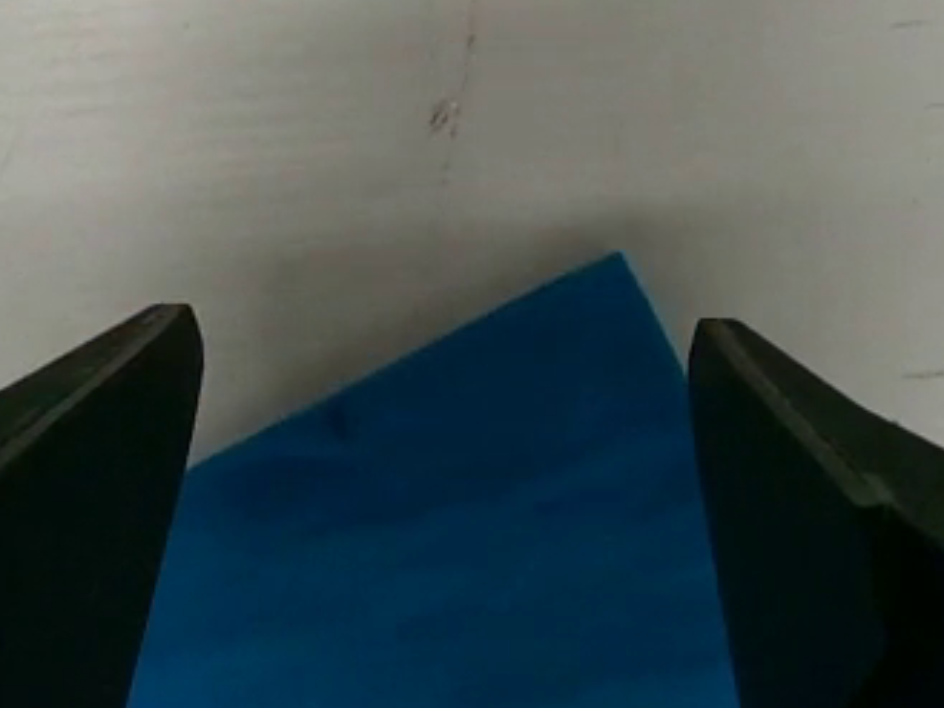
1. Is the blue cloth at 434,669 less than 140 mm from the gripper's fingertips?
yes
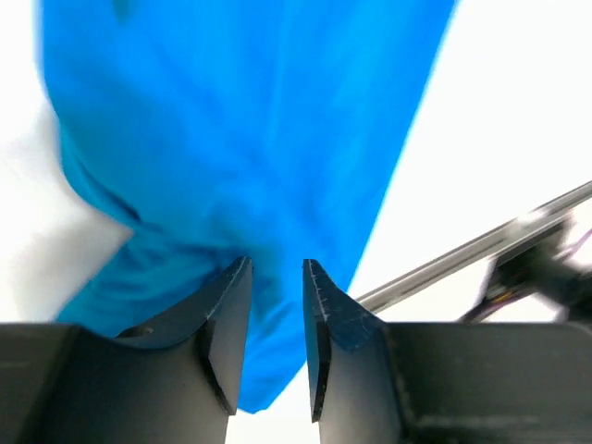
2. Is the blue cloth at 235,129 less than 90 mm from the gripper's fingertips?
yes
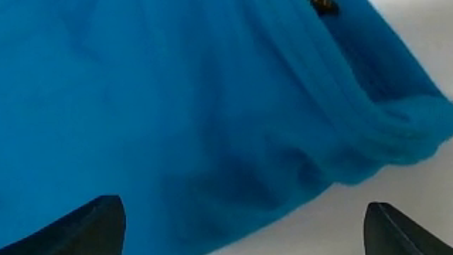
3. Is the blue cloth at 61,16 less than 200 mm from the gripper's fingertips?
yes
